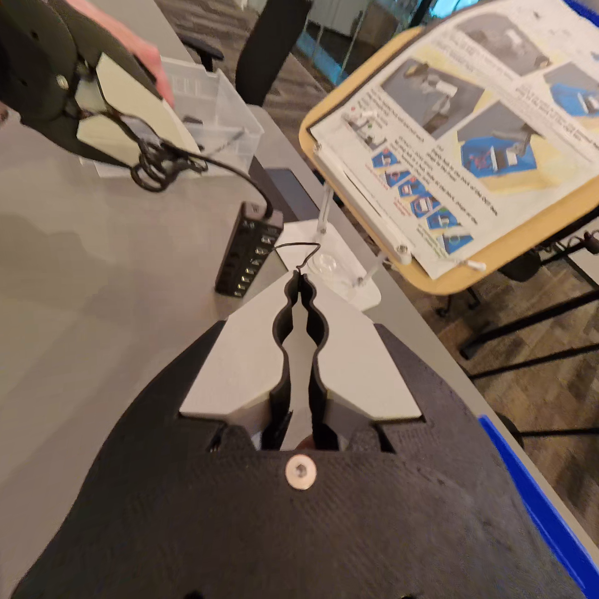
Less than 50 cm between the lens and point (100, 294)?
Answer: Yes
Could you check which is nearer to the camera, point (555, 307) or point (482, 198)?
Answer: Going with point (482, 198).
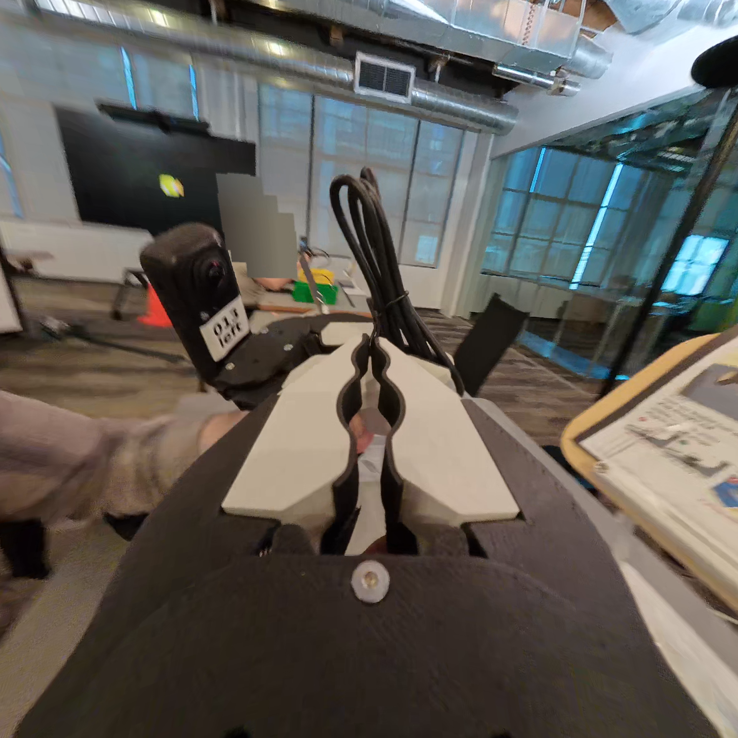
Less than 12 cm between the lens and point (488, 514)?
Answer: Yes
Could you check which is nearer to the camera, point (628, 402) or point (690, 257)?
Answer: Going with point (628, 402).
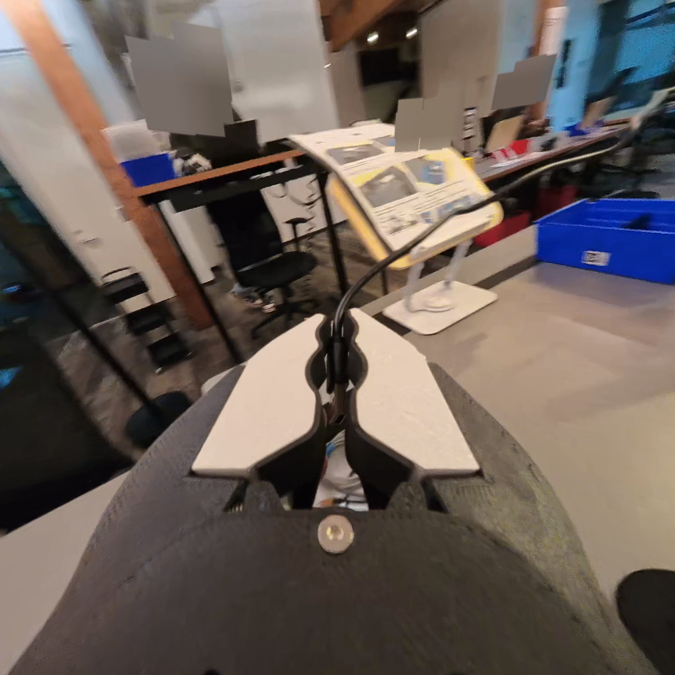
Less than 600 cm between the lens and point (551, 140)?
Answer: Yes
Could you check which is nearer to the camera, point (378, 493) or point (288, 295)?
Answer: Going with point (378, 493).
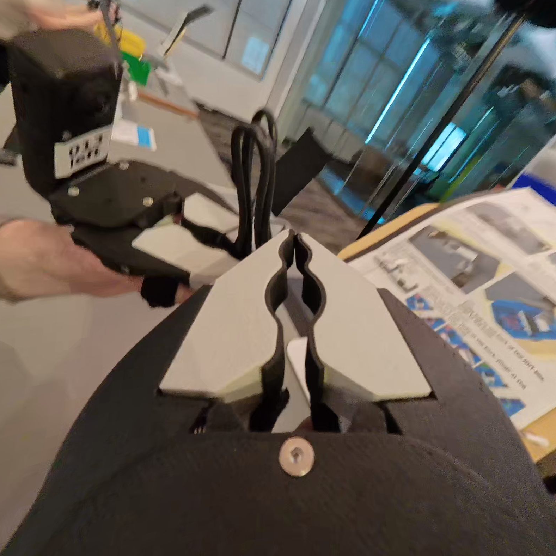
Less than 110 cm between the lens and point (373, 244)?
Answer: Yes
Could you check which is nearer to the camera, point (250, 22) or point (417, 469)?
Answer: Going with point (417, 469).
